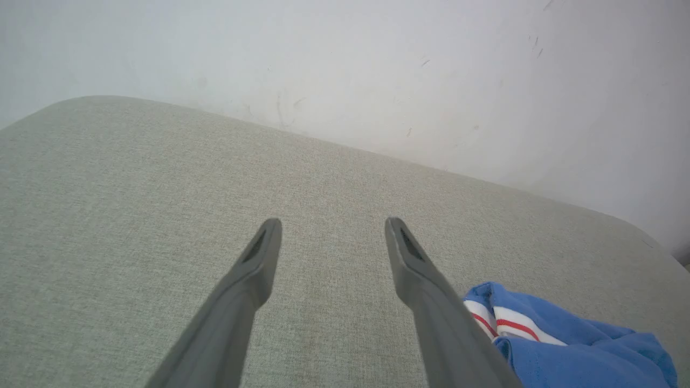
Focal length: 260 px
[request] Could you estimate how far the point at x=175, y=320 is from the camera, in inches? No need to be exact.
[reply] ~7 in
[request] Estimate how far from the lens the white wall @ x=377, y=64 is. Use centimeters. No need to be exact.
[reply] ~46 cm
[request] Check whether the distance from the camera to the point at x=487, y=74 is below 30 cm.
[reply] no
